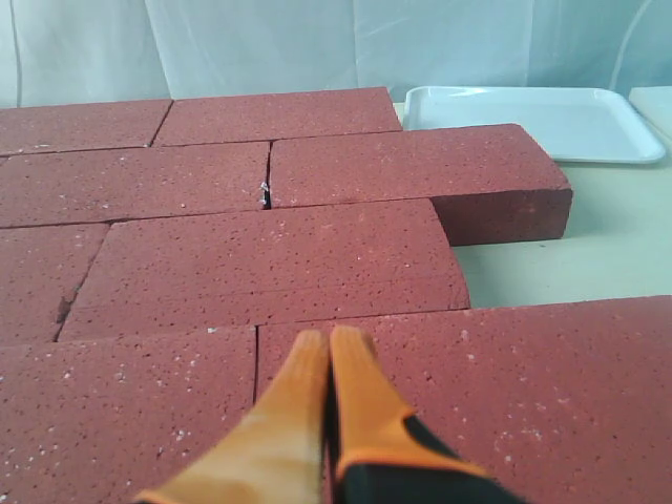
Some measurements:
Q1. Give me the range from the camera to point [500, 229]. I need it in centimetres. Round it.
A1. around 41 centimetres

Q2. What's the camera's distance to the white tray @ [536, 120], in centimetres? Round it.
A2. around 60 centimetres

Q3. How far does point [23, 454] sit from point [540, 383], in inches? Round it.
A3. around 10 inches

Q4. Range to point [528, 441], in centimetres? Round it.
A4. around 23 centimetres

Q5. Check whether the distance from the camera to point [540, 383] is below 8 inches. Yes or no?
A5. no

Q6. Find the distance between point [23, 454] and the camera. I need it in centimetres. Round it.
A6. around 24 centimetres

